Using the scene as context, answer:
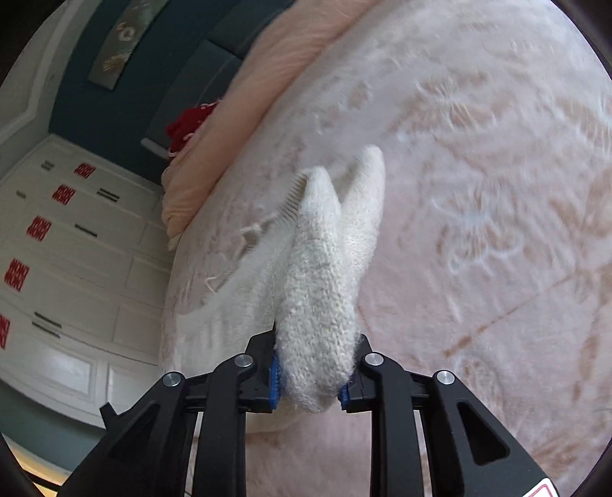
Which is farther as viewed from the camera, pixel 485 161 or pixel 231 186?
pixel 231 186

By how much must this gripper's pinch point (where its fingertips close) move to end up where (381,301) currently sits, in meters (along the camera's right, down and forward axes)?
(0.054, -0.005, 0.039)

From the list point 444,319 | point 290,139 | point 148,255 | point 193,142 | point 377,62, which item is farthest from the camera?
point 148,255

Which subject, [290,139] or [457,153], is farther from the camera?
[290,139]

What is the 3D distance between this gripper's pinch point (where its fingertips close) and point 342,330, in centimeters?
4.5

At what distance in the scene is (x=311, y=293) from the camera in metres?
0.101

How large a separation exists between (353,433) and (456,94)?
1.075ft

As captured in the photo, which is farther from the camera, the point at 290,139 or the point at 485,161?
the point at 290,139

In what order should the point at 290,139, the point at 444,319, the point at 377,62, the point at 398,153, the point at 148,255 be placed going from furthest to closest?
the point at 148,255 > the point at 290,139 > the point at 377,62 > the point at 398,153 > the point at 444,319

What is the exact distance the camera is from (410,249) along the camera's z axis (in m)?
0.163

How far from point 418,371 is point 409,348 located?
17 millimetres

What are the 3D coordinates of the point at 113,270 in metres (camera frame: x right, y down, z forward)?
(-1.322, 0.076, 1.224)

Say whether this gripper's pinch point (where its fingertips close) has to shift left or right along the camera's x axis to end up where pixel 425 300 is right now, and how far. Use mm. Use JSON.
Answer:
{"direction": "right", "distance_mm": 78}

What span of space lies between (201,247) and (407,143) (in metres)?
0.607

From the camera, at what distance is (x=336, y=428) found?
0.147 m

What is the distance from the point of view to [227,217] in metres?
0.552

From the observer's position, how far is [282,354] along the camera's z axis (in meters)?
0.089

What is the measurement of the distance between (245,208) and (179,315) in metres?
0.378

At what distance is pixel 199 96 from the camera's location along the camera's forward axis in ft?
4.176

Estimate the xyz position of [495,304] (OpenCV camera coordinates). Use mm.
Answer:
(110, 26, 103)

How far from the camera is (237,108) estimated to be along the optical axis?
0.724 meters

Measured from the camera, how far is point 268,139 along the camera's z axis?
562 mm

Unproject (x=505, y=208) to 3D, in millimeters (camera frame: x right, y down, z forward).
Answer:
(131, -33, 113)

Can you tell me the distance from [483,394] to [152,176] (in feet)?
8.226

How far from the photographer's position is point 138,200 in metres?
1.661

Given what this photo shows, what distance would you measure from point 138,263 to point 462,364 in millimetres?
1848

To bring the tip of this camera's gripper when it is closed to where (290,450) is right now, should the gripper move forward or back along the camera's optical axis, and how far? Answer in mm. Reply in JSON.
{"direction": "forward", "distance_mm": 35}
